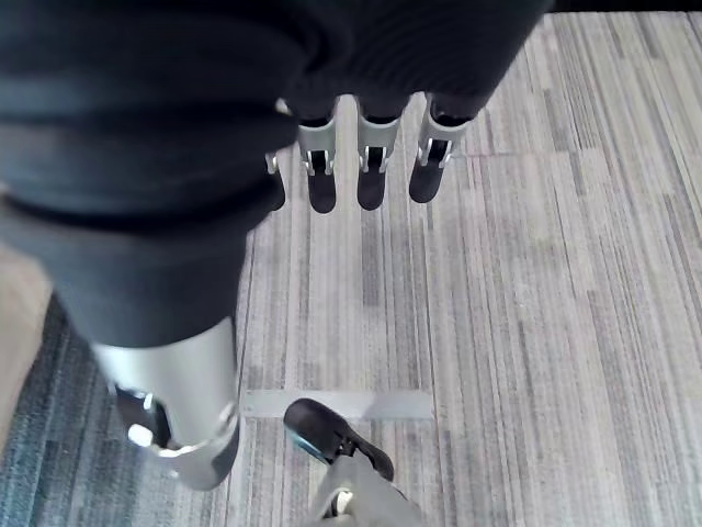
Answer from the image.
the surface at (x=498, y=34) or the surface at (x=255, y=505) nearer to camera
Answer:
the surface at (x=498, y=34)
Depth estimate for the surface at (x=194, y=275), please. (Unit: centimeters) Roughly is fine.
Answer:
~8 cm
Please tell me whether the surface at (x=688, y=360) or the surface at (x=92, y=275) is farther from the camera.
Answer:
the surface at (x=688, y=360)
